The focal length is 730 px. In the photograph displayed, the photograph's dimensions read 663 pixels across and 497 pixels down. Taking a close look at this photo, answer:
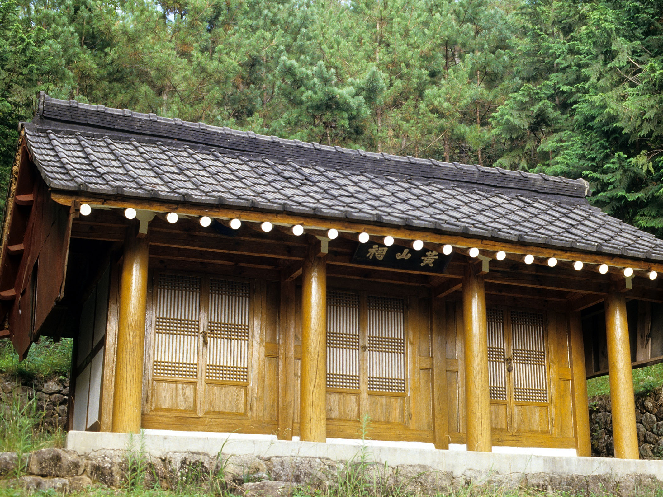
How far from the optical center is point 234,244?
8.69 meters

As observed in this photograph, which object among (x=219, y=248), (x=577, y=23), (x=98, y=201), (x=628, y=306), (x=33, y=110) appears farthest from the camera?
(x=577, y=23)

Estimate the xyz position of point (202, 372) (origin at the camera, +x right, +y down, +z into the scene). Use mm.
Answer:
(-1565, 1501, 8884)

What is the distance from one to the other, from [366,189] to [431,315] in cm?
199

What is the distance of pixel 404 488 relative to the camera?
701 cm

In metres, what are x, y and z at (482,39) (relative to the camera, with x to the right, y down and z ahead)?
(5.54, -7.69, 26.71)

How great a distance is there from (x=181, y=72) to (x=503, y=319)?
13.8 m

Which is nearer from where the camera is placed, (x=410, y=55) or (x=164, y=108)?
(x=164, y=108)

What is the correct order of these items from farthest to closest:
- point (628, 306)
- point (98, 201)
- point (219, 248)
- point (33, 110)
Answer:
point (33, 110), point (628, 306), point (219, 248), point (98, 201)

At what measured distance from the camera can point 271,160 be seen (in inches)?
409

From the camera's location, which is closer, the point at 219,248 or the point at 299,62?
the point at 219,248

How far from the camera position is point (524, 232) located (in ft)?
28.4

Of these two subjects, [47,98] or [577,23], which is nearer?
[47,98]

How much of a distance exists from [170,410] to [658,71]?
45.0 ft

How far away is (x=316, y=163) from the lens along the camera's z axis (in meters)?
10.7

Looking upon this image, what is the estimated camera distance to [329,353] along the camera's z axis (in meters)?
9.55

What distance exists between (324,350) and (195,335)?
172 centimetres

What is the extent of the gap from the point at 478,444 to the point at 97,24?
1604cm

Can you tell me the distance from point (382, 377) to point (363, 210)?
8.80 feet

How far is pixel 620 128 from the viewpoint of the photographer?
715 inches

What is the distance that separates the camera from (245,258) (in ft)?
30.4

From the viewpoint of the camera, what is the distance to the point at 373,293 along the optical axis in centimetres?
991

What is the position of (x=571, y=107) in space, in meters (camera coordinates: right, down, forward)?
(6.80, -3.98, 20.49)
